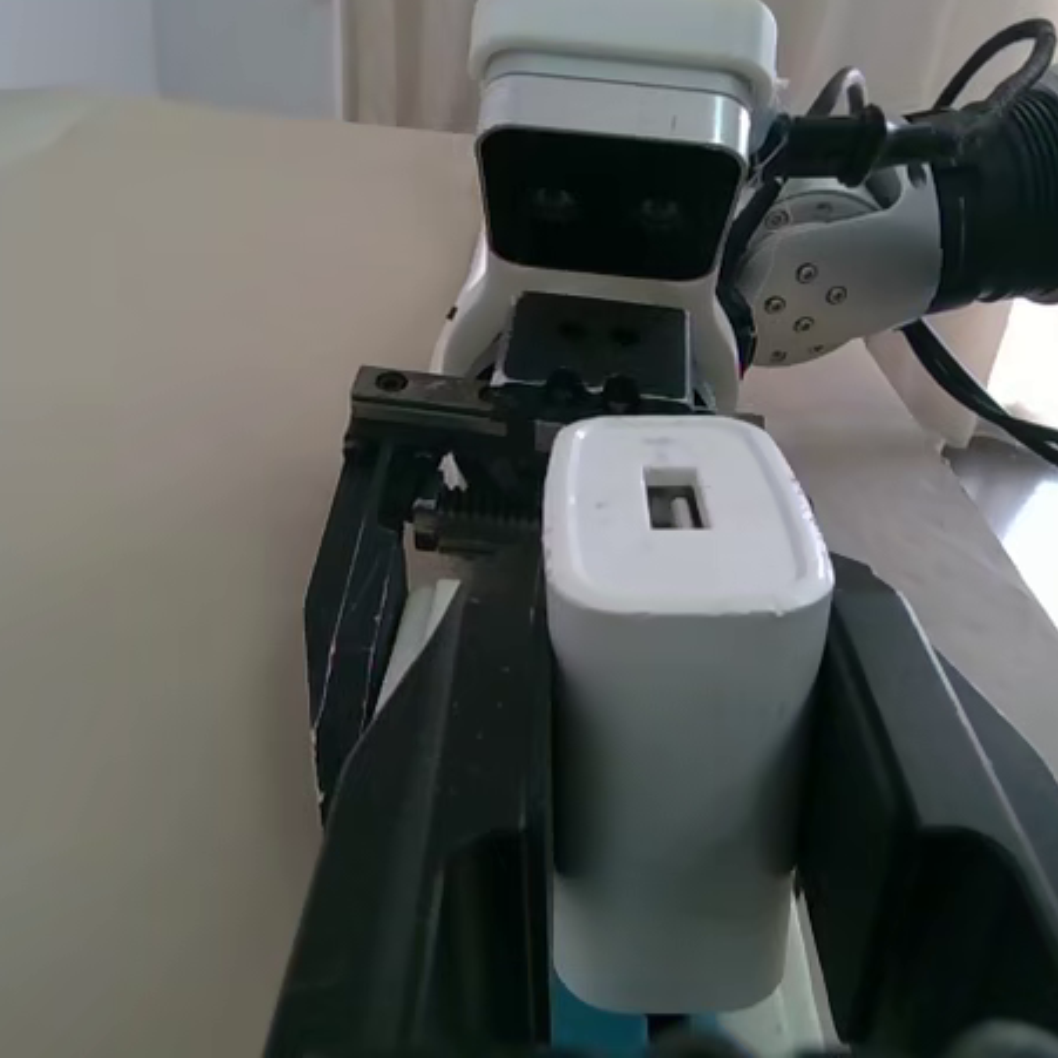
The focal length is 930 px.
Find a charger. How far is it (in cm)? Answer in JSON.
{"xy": [681, 728], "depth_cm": 7.1}
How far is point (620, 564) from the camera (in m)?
0.072
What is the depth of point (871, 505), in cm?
27.4
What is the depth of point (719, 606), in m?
0.067
